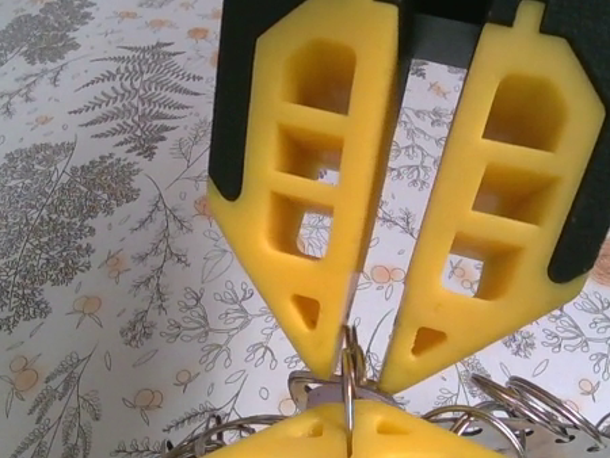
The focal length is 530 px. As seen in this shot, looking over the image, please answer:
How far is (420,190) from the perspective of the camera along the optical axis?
1.152 feet

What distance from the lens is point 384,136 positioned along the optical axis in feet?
0.282

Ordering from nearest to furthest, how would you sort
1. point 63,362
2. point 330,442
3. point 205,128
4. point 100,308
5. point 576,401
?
point 330,442, point 576,401, point 63,362, point 100,308, point 205,128

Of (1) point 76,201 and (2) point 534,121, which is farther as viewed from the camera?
(1) point 76,201

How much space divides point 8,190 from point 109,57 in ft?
0.540

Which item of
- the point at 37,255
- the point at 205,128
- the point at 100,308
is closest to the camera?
the point at 100,308

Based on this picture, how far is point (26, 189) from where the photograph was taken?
0.357 meters

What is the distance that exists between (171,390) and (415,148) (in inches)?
9.18

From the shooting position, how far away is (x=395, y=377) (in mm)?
87

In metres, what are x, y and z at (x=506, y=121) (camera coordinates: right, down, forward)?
(0.033, -0.017, 0.084)

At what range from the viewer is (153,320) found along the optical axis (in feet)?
0.946

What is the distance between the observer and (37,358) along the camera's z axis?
0.274m

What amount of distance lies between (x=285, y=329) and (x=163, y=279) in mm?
229

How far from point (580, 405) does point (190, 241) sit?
23.2cm

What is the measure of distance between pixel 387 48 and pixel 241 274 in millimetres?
241

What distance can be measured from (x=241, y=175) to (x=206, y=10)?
487 mm

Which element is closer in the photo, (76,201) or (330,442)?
(330,442)

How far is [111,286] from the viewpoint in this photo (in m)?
0.303

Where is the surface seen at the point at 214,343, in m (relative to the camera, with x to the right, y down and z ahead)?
(-0.047, 0.060, 0.278)

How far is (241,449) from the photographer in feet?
0.243

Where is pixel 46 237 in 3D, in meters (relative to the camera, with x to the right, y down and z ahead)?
(-0.156, 0.005, 0.328)

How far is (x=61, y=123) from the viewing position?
403mm

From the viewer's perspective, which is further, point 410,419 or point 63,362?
point 63,362
